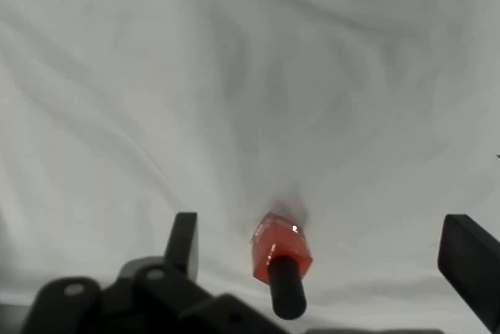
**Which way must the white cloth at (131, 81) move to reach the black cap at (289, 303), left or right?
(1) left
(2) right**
2

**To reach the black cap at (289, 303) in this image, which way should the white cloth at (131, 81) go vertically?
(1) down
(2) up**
1

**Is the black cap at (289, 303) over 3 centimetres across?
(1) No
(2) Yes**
1

